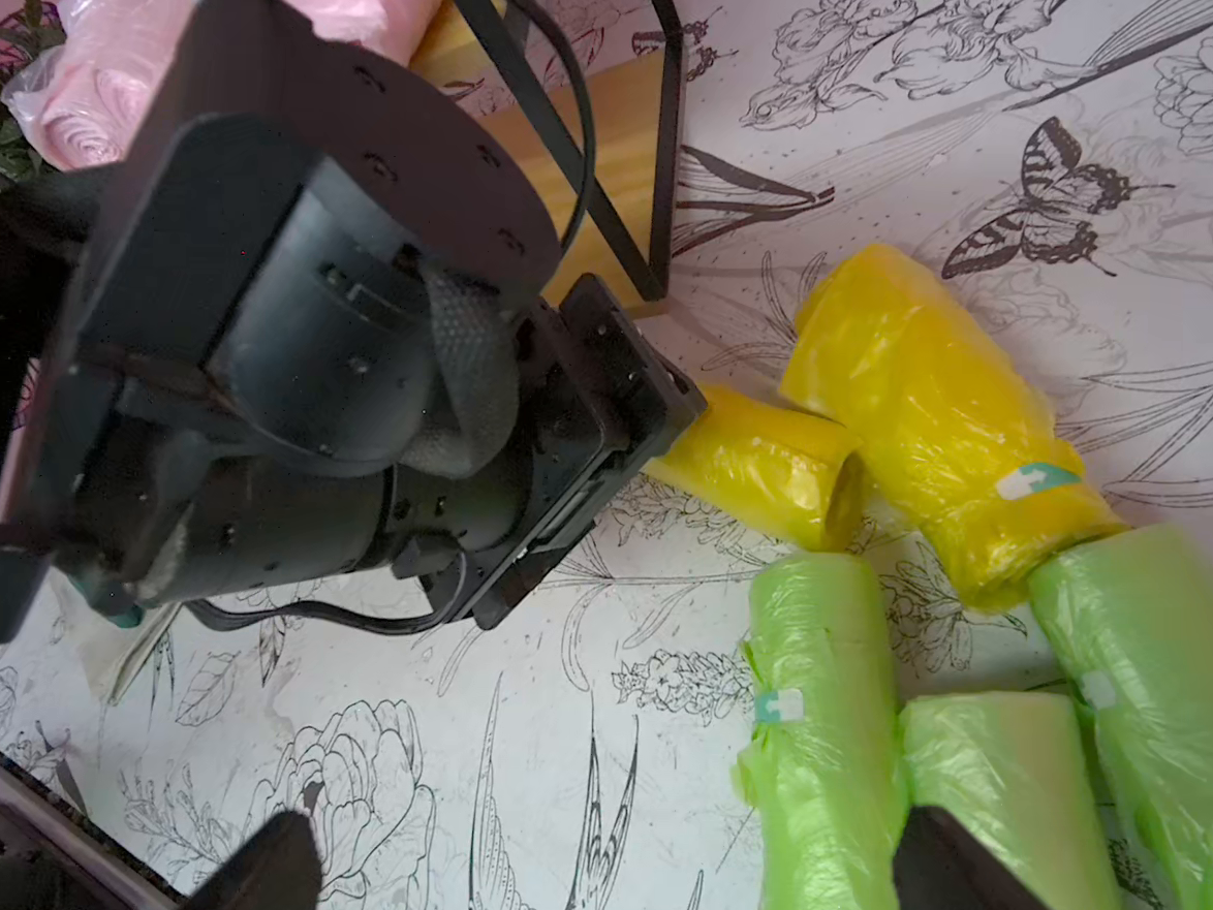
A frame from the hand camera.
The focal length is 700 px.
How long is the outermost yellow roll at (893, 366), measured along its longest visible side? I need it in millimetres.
131 millimetres
